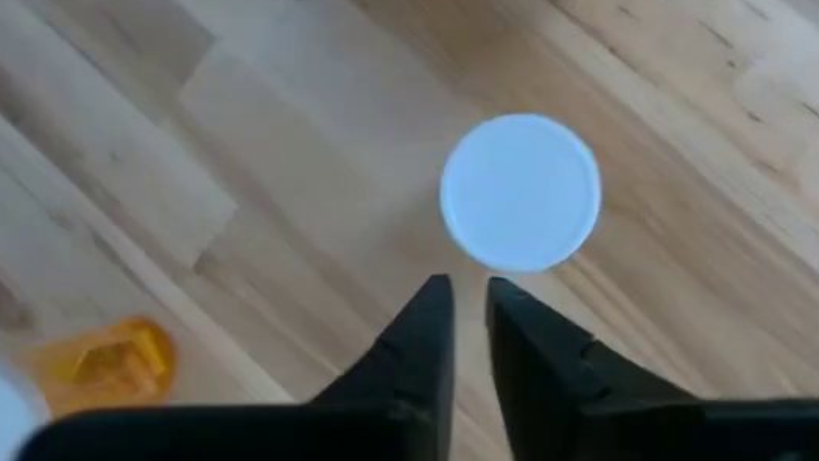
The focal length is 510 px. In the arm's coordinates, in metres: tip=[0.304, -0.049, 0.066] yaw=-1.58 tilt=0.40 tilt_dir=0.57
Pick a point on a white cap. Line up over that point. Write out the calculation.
White cap: at (520, 192)
Spot straight below the gripper: (508, 255)
Error right in the image ≈ 0.009 m
Error up in the image ≈ 0.022 m
Image right, in the arm's axes = (cos(yaw), sin(yaw)) = (cos(-1.58), sin(-1.58)) = (-0.009, -1.000)
Image up, in the arm's axes = (-sin(yaw), cos(yaw)) = (1.000, -0.009)
Move = error right * image right + error up * image up = 0.009 * (-0.009, -1.000) + 0.022 * (1.000, -0.009) = (0.022, -0.009) m
Goal = tip + move = (0.304, -0.049) + (0.022, -0.009) = (0.326, -0.058) m
Length of the move = sqrt(0.022^2 + (-0.009)^2) = 0.024 m
Lined up already (within 0.02 m)? 0.024 >= 0.02, so no
